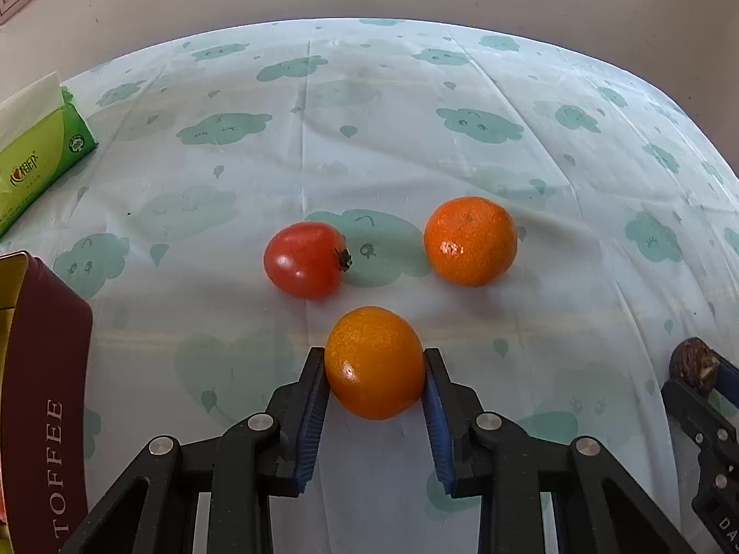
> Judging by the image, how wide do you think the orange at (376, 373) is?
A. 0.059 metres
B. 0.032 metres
B
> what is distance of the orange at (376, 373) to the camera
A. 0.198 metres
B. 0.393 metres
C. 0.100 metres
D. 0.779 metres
C
